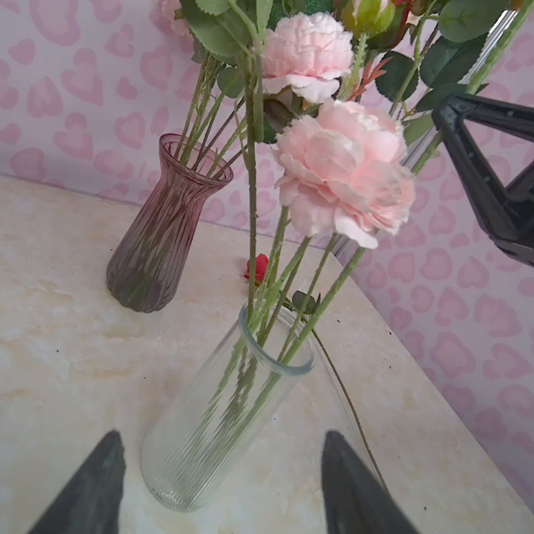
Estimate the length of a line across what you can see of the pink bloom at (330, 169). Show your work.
Actual size: about 6.7 cm
Edge pixels: (276, 158), (415, 187)
Size in pixels = sqrt((415 - 276)^2 + (187 - 158)^2) = 142 px
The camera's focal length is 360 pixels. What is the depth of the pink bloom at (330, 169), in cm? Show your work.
Depth = focal length * actual size / size in pixels = 360 * 6.7 / 142 = 17.0 cm
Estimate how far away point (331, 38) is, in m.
0.208
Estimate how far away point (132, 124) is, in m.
0.646
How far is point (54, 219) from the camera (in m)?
0.568
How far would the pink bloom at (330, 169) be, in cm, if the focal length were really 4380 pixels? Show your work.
Depth = focal length * actual size / size in pixels = 4380 * 6.7 / 142 = 206.7 cm
